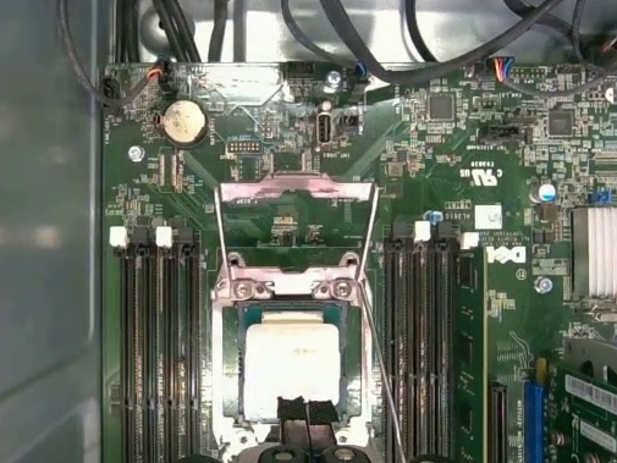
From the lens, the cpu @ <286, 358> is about 22.3 centimeters away.
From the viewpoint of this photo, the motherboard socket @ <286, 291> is 22.7 centimeters away.
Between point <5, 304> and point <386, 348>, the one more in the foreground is point <5, 304>.
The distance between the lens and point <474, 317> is 21.2 centimeters.
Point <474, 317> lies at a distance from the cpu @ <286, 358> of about 8.5 centimeters.
